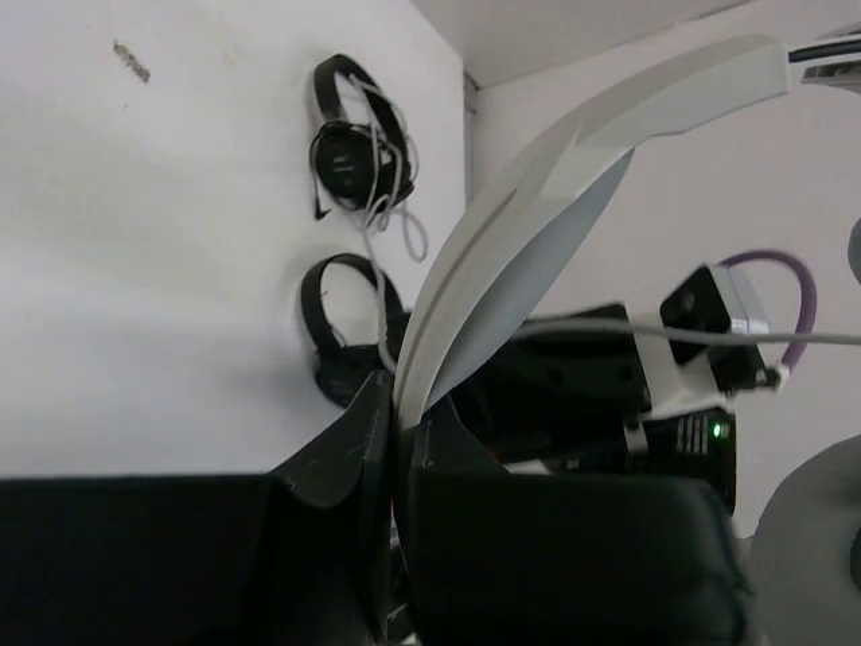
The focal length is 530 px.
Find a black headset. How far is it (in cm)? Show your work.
Location: (342, 154)
Edge pixels: (346, 56), (365, 204)
Size in the image = sqrt((365 - 346)^2 + (204 - 56)^2) = 149 px
Physical size ≈ 16.8 cm
Depth = focal length * physical size / size in the image = 530 * 16.8 / 149 = 59.8 cm
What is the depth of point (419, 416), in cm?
10.7
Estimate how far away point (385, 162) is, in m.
0.607
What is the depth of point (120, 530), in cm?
3.2
